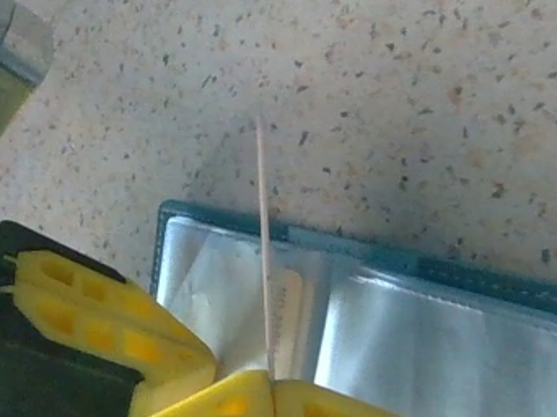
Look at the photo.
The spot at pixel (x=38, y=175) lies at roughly 28.4 centimeters from the camera.
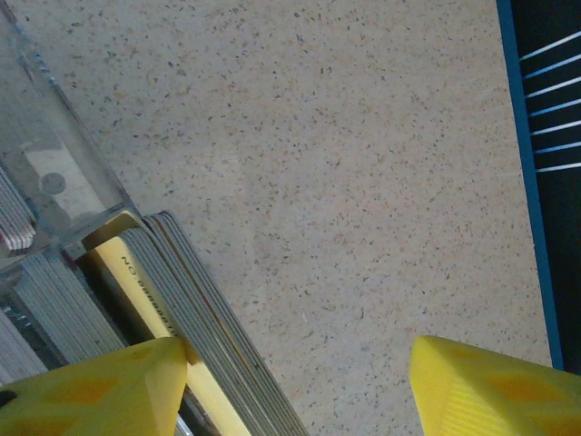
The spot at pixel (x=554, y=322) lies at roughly 35.2 centimeters from the camera.
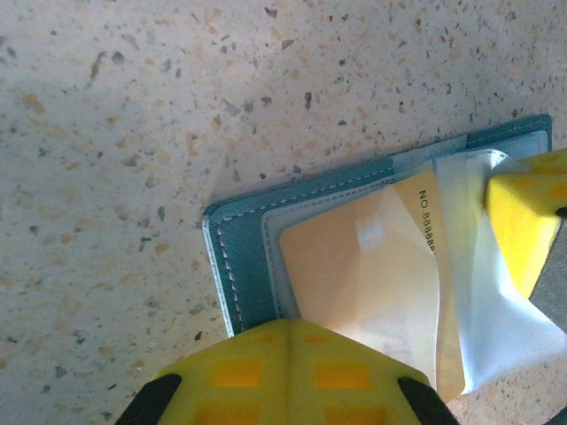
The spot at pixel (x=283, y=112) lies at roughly 8.6 centimeters from the camera.
